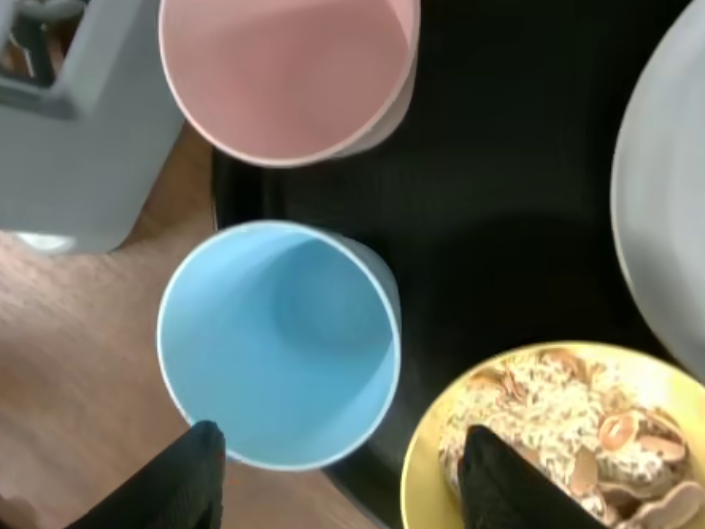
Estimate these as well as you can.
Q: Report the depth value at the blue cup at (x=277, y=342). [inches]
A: It's about 8.7 inches away.
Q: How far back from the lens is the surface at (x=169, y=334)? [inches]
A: That's 6.4 inches.
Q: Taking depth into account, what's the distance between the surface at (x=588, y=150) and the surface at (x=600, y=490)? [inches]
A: It comes to 5.3 inches.
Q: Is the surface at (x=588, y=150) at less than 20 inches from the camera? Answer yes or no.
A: Yes.
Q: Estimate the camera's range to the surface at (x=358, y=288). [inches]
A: Looks like 9.1 inches.
